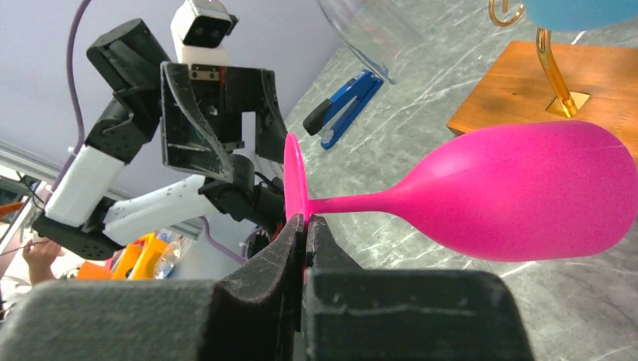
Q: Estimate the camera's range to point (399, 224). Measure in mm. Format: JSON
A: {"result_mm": 399}
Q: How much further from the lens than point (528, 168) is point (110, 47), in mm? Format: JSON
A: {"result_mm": 193}
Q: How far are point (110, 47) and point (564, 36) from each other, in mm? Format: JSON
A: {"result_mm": 480}
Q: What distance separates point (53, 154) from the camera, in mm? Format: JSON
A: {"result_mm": 683}
